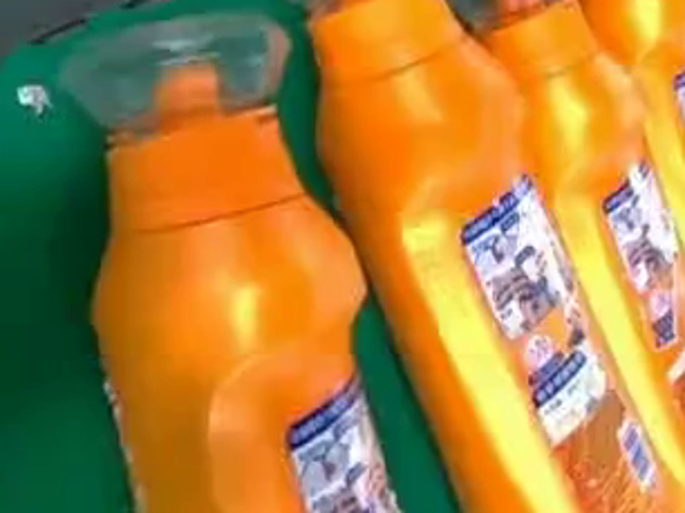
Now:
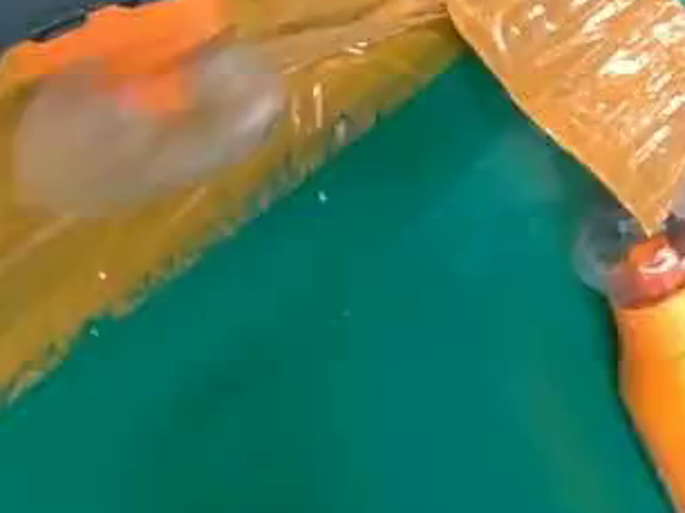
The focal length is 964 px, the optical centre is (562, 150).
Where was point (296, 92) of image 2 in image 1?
out of view
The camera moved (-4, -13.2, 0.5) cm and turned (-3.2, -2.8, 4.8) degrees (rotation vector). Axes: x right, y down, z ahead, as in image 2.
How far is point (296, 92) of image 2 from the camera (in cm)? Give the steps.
In image 1: out of view, so can't triangulate
Depth by eye ~ 30.3 cm
